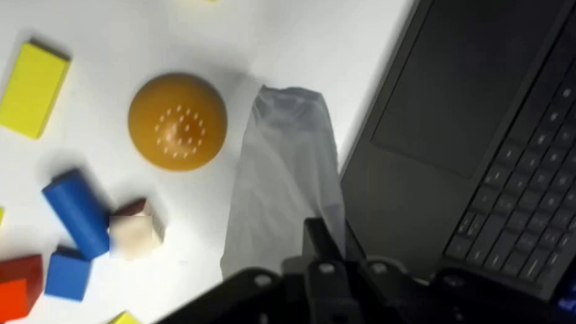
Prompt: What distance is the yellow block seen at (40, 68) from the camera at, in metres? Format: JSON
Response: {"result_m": 0.295}

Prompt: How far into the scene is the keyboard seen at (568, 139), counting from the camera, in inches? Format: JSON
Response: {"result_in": 14.2}

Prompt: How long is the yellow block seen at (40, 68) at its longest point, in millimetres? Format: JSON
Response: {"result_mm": 57}

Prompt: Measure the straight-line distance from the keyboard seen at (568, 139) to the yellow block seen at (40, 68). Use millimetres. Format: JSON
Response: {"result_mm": 395}

